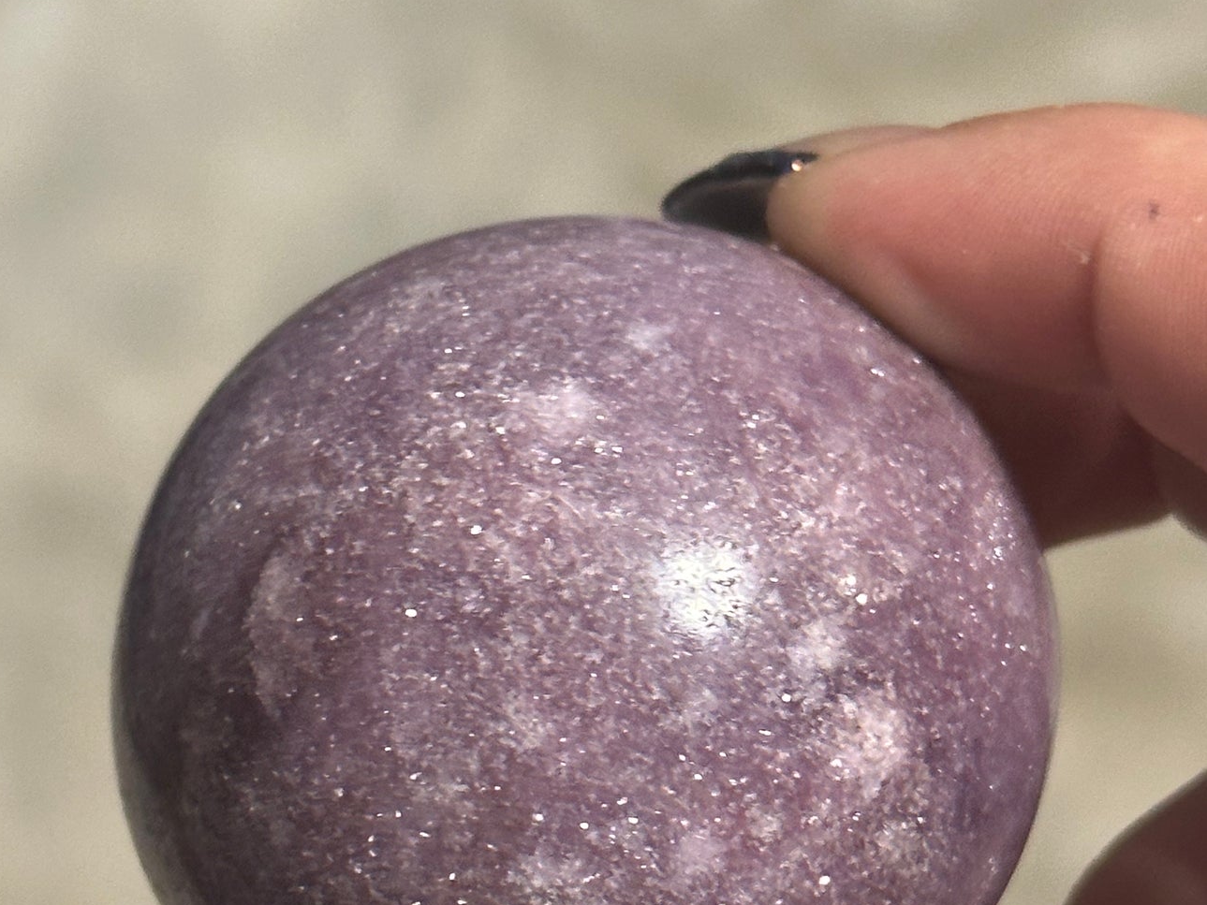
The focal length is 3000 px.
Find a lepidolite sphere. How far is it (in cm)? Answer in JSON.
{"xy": [585, 679], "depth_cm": 15.7}
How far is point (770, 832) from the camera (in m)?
0.158
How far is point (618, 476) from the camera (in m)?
0.159
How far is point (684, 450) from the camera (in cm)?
16.0
